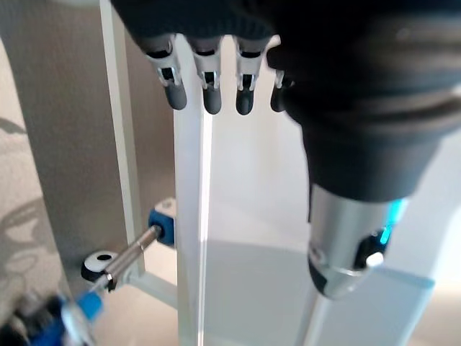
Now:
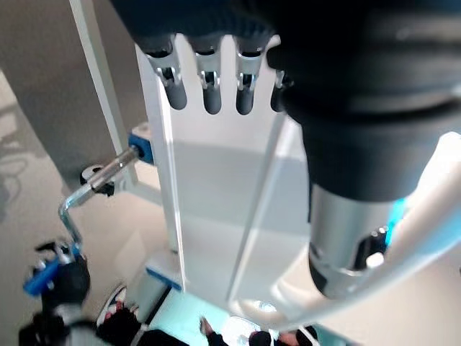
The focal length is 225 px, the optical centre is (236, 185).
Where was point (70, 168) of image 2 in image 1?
[73, 256]
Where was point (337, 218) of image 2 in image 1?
on the gripper
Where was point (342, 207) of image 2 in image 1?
on the gripper
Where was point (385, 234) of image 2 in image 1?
on the gripper
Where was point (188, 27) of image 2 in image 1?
on the gripper
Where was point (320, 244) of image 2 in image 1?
on the gripper
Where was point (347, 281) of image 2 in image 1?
on the gripper
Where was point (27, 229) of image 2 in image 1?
hidden
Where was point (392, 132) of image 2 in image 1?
on the gripper
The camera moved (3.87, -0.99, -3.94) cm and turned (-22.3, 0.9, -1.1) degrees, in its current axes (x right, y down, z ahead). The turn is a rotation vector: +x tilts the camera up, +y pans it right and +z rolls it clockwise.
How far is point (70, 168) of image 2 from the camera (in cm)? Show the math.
Match in image 1: (73, 256)
Lens distortion: small
With the camera's turn undone = (73, 256) rotated by (22.3, -0.9, 1.1) degrees = (74, 163)
Parallax in y = 163 - 168 = -5 px, too small to triangulate
Depth by eye ≈ 61.6 cm
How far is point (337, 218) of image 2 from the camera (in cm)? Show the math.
Match in image 1: it moves with the camera, so can't triangulate
Depth by eye ≈ 7.0 cm
